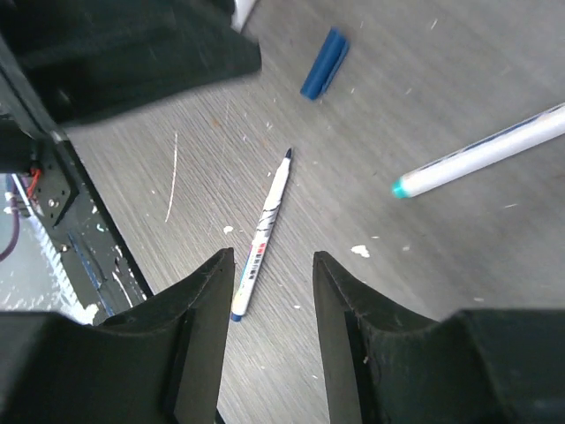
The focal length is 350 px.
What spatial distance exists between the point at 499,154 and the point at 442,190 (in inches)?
1.25

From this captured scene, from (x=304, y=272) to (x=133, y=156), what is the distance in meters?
0.203

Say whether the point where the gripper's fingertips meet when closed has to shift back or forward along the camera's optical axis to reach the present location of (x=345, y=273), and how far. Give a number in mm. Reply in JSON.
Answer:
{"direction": "back", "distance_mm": 37}

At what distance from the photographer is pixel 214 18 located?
0.394 ft

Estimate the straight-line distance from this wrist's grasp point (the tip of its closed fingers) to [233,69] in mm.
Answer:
77

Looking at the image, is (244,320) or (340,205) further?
(244,320)

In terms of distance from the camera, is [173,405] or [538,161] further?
[538,161]

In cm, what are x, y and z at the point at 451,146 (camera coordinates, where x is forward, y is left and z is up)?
(18.3, -9.2, 3.7)

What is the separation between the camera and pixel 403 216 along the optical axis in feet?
0.653

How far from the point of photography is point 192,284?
101 mm

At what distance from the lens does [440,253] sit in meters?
0.190

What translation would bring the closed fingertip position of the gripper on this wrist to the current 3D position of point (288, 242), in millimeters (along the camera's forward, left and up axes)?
(93, -9, -1)

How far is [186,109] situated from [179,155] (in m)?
0.038

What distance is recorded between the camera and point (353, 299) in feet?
0.291

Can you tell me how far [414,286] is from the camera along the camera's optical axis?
0.199 meters

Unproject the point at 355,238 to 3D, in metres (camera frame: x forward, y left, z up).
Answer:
(0.216, -0.048, -0.014)

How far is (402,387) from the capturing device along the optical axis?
2.03 inches

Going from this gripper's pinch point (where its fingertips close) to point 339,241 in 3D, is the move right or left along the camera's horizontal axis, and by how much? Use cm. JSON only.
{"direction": "right", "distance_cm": 4.1}

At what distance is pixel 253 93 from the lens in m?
0.248

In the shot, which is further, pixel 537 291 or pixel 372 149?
pixel 372 149

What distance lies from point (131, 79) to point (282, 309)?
18.2 cm

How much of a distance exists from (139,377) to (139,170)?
0.297 meters

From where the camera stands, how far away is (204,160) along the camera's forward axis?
0.915 feet

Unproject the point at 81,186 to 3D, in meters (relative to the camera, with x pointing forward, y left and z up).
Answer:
(0.379, 0.216, 0.032)

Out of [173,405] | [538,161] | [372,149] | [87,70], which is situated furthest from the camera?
[372,149]

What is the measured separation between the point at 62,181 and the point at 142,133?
0.139 meters

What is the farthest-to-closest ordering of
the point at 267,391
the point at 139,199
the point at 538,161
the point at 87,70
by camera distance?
the point at 139,199 → the point at 267,391 → the point at 538,161 → the point at 87,70
